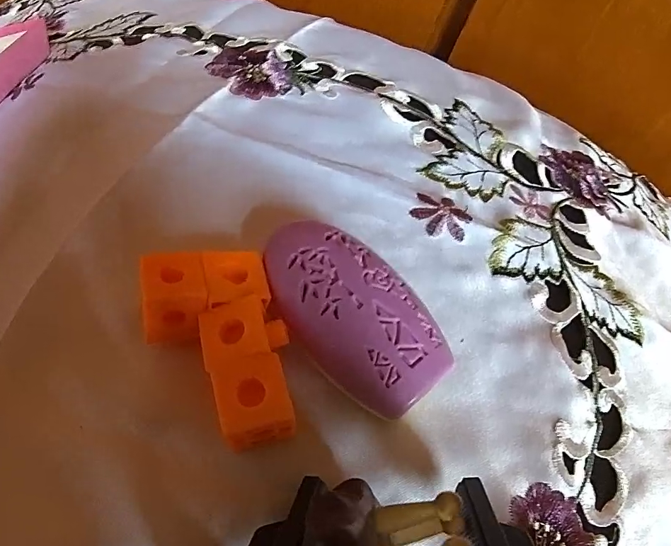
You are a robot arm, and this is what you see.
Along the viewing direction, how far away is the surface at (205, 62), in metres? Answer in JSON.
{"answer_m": 0.237}
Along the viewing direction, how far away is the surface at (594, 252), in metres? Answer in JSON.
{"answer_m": 0.209}
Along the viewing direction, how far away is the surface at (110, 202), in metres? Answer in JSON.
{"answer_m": 0.163}
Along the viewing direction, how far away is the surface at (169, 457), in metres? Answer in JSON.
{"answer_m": 0.113}
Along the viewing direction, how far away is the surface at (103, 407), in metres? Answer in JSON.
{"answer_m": 0.117}
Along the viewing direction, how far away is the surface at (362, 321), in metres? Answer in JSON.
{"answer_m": 0.126}
